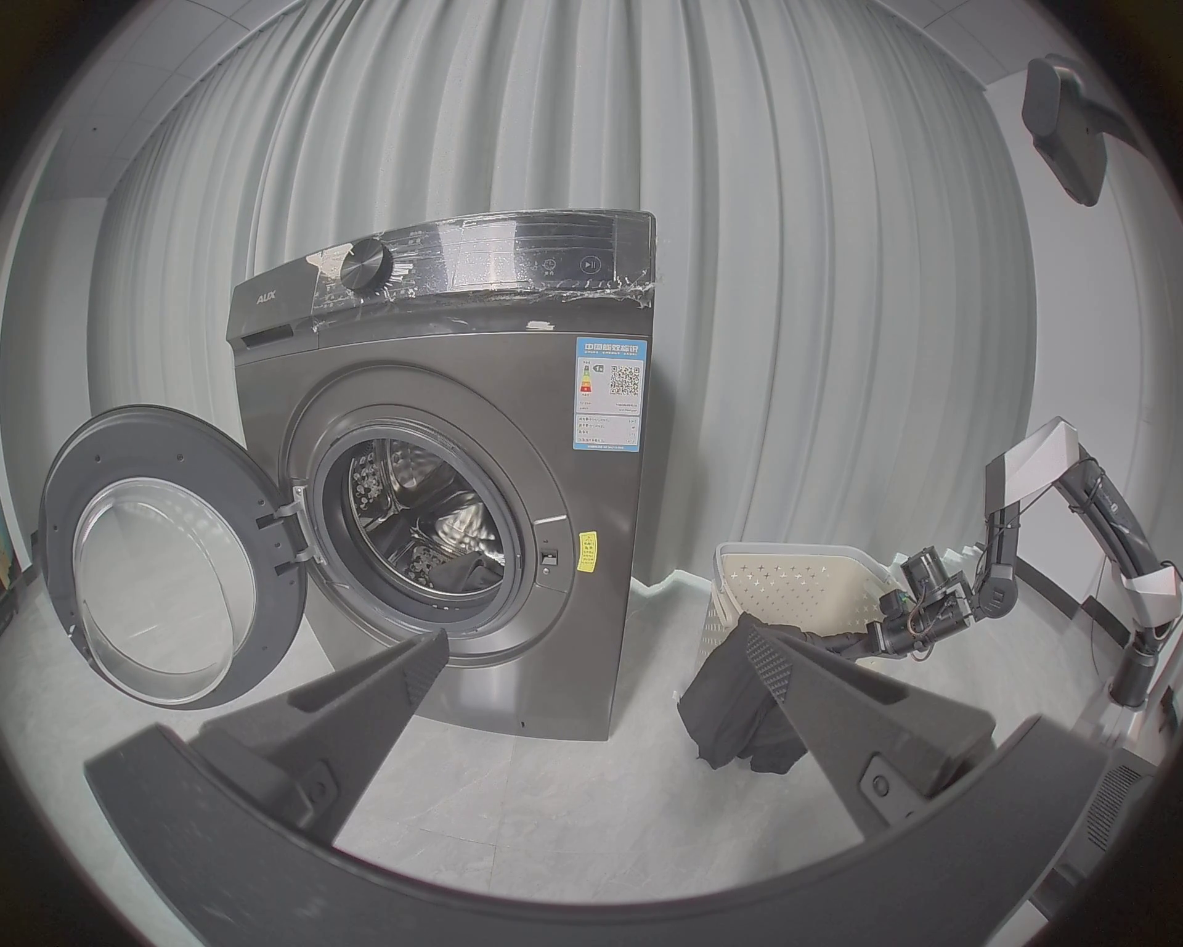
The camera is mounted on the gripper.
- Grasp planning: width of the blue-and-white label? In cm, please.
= 6.7
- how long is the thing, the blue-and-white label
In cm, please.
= 10.9
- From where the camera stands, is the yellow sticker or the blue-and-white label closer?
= blue-and-white label
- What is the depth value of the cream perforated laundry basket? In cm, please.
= 62.4
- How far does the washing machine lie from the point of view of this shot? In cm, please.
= 31.2
